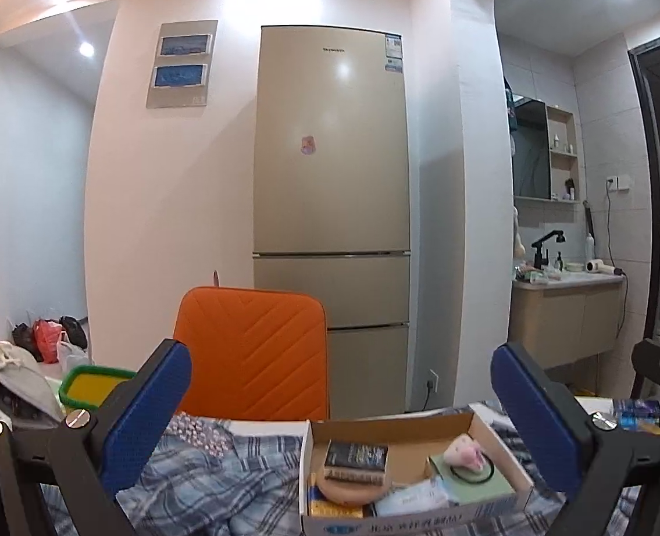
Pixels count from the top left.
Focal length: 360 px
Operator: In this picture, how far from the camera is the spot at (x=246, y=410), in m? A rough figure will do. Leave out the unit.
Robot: 0.70
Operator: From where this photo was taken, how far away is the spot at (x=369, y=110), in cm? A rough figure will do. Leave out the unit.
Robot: 111
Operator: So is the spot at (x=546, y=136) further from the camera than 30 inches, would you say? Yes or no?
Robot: yes
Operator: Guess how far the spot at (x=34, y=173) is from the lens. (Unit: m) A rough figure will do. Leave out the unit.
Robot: 2.20
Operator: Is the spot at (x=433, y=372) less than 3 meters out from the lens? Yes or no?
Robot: yes
